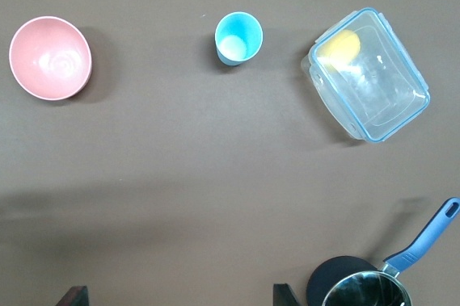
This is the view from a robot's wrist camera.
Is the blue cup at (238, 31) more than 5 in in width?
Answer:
no
